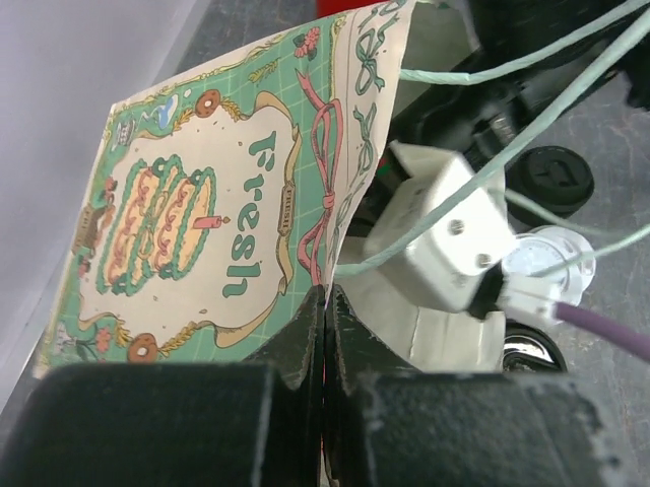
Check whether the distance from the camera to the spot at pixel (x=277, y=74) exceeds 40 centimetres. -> No
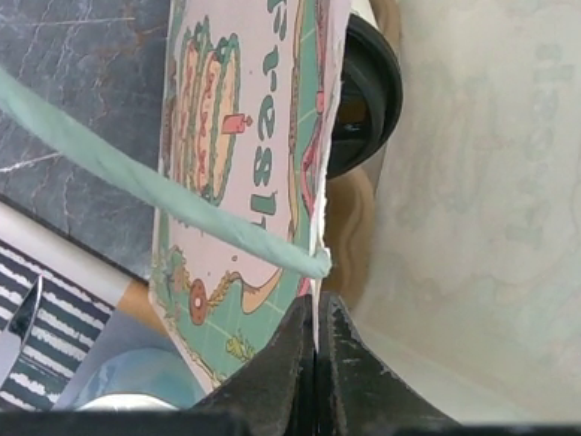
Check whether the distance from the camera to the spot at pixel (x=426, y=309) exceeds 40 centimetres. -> No
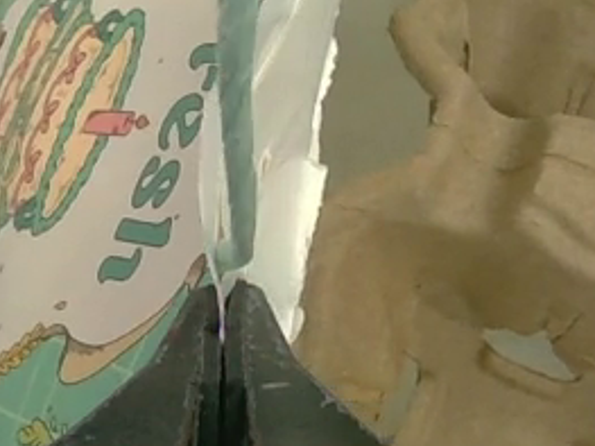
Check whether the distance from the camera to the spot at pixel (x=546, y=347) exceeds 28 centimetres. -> No
